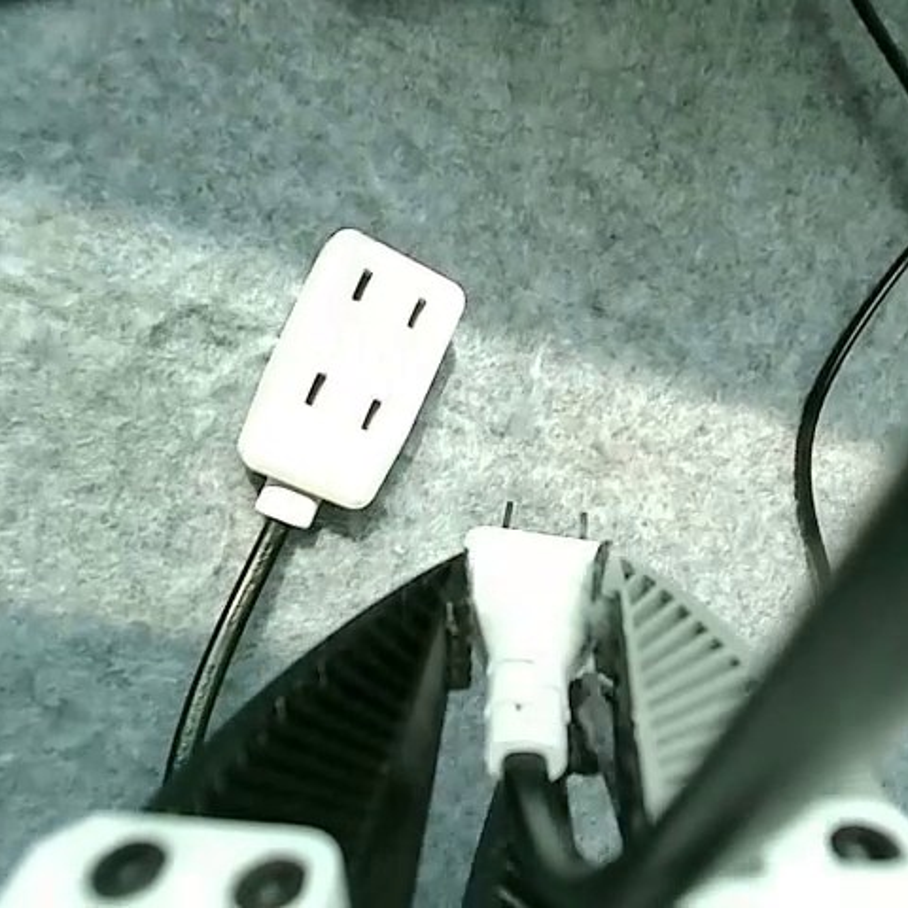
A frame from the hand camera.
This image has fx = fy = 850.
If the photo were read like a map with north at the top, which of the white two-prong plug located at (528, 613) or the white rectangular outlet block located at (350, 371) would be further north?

the white rectangular outlet block

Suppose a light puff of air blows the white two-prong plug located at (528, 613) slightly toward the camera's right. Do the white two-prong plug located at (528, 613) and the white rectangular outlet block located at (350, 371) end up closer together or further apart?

further apart

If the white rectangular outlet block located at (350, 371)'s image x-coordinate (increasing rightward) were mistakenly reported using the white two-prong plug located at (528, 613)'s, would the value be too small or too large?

too large

